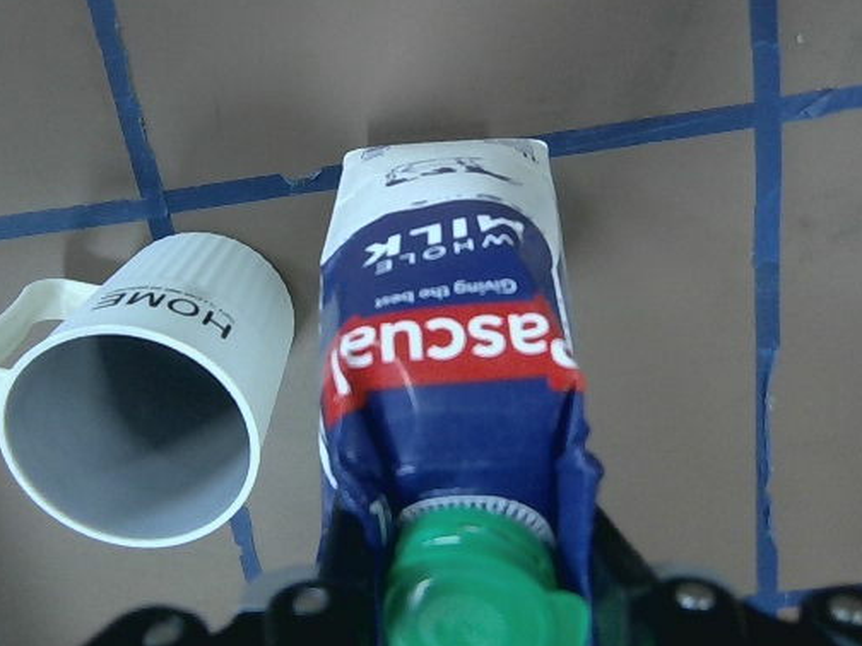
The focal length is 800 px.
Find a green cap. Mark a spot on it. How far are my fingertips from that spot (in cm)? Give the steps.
Where the fingertips would meet: at (463, 527), depth ~ 16.0 cm
Green cap: at (472, 587), depth ~ 12.4 cm
Ahead = object depth - fingertip depth = 12.4 - 16.0 = -3.6 cm
Right of the fingertips ~ -0.1 cm
Down from the fingertips ~ -0.4 cm
Distance = sqrt(ahead**2 + right**2 + down**2) = sqrt((-3.6)**2 + (-0.1)**2 + (-0.4)**2) = 3.6 cm
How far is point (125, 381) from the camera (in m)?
0.320
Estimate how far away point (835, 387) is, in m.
0.342
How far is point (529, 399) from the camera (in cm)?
13.5
